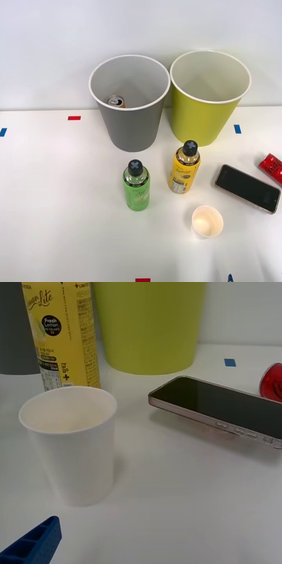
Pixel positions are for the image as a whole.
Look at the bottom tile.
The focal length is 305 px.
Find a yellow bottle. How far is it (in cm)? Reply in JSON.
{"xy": [58, 309], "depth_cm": 28.2}
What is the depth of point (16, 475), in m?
0.29
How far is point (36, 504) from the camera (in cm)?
25.7
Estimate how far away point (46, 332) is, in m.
0.29
